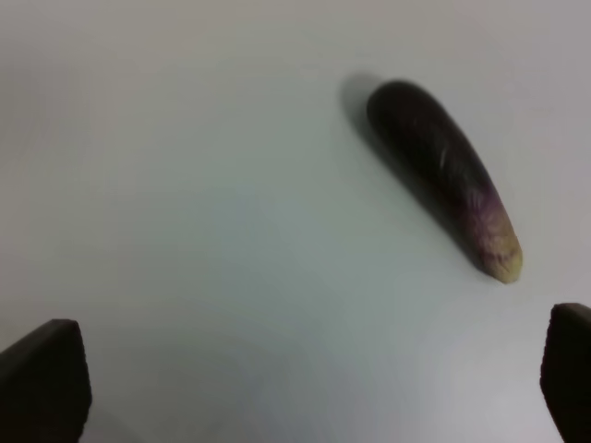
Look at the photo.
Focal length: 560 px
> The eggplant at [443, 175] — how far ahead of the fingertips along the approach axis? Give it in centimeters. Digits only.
23.1
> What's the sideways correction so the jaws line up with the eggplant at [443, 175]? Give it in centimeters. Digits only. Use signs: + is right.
8.9
